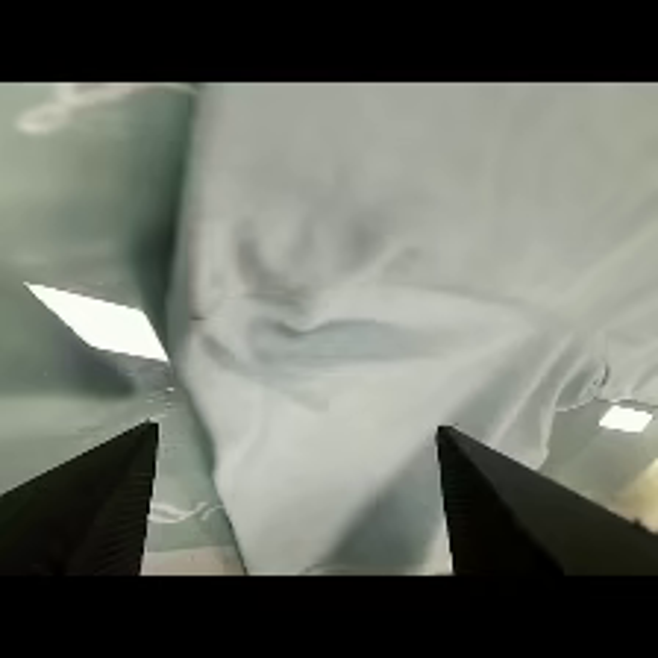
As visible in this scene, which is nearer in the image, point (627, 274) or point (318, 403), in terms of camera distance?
point (318, 403)

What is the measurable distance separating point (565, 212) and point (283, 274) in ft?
0.368

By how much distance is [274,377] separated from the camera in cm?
21.3

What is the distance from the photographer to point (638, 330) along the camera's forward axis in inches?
13.37

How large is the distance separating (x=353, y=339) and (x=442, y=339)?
1.68 inches

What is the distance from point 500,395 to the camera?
29.6 cm

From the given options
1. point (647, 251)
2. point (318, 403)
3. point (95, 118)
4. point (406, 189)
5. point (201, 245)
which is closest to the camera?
point (95, 118)

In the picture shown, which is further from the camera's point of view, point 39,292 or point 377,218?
point 377,218

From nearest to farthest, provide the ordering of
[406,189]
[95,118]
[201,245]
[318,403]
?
1. [95,118]
2. [201,245]
3. [406,189]
4. [318,403]

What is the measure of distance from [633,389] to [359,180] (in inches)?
10.88

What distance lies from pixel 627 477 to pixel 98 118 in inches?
19.05

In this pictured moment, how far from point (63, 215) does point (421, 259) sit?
111 mm

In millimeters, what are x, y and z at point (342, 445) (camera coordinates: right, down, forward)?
(13, 38, 260)

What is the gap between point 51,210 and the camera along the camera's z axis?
5.39 inches

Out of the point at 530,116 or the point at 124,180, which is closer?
the point at 124,180

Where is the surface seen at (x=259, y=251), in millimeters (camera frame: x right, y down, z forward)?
(-12, -22, 175)

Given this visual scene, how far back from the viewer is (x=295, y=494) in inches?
10.40

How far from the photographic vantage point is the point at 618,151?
0.766 ft

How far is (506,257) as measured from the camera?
0.783 feet

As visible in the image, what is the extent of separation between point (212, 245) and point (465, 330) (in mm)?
120

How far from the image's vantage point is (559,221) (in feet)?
0.793

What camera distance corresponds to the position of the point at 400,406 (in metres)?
0.263

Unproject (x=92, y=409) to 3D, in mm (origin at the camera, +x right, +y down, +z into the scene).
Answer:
(-54, 18, 178)
